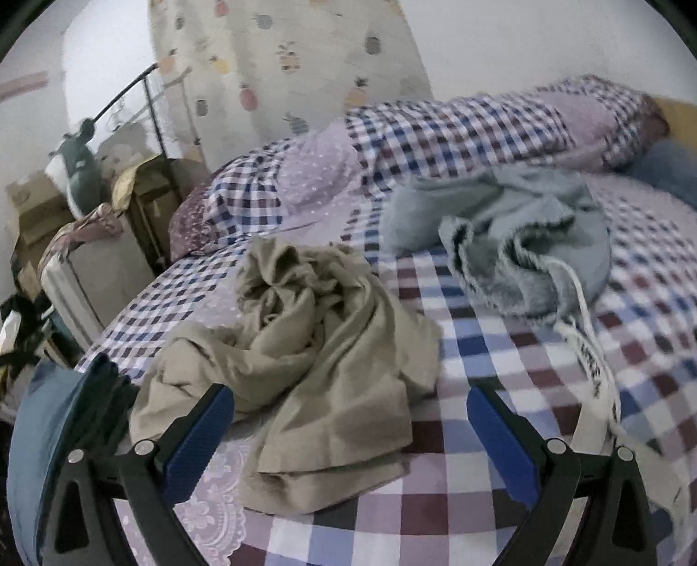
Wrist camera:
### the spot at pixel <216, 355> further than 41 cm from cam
No.

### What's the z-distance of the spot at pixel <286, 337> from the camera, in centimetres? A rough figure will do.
Around 21 cm.

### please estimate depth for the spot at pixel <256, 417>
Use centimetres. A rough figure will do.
Around 19 cm.

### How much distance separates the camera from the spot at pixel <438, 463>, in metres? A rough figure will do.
Around 0.13 m.

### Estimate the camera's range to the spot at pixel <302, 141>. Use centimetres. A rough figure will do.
Around 78 cm.

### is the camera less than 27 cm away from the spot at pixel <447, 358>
Yes.

